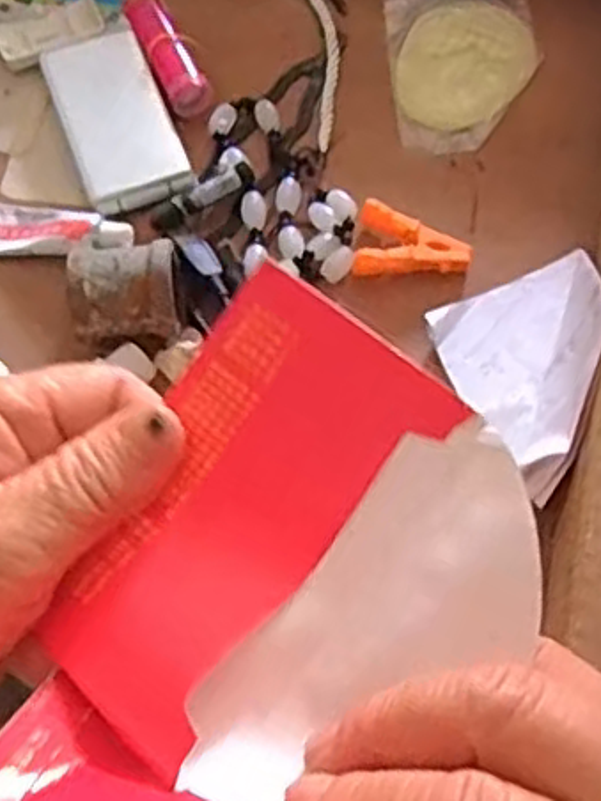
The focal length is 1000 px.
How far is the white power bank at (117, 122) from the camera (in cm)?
50.5
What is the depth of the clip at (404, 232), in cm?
47.6
